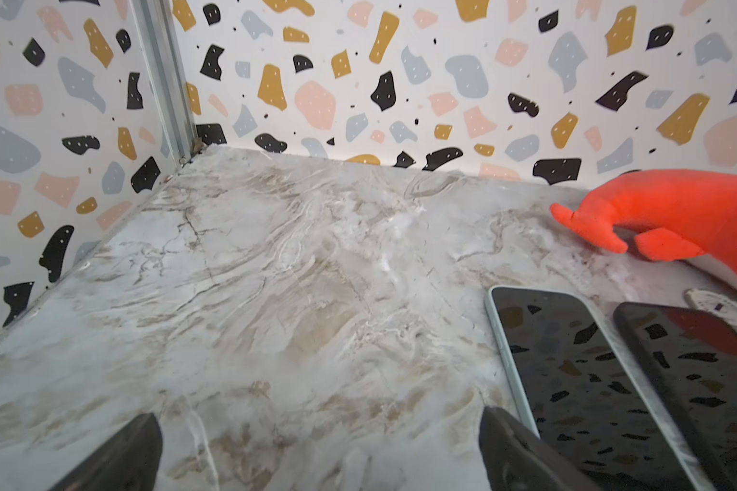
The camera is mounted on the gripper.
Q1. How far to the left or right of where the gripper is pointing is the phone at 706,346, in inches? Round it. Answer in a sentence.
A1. The TCP must translate sideways to align with the phone at 706,346, by 10 inches right.

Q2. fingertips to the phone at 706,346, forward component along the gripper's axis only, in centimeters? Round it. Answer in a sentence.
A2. The approach depth from the fingertips to the phone at 706,346 is about 10 centimeters.

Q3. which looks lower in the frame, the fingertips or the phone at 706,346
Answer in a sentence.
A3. The fingertips are lower in the frame.

